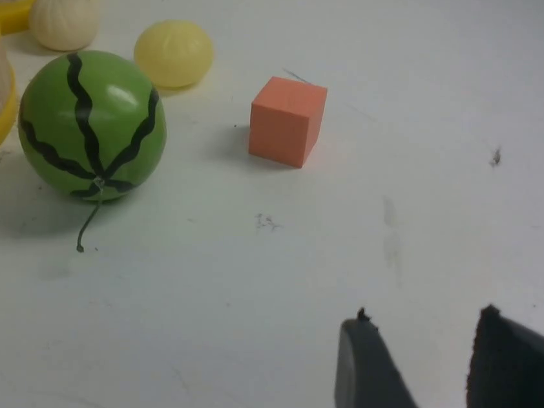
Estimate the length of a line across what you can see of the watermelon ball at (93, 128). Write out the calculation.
Real size ~ 7.5 cm
Opposite edges: (54, 59), (129, 192)
Apparent size = sqrt((129 - 54)**2 + (192 - 59)**2) = 153 px
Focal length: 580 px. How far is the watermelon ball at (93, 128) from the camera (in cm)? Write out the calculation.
Distance = focal length * real size / apparent size = 580 * 7.5 / 153 = 28.4 cm
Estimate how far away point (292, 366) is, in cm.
25.1
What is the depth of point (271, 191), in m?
0.332
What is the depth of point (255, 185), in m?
0.336
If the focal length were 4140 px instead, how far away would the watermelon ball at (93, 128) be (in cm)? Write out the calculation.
Distance = focal length * real size / apparent size = 4140 * 7.5 / 153 = 202.9 cm
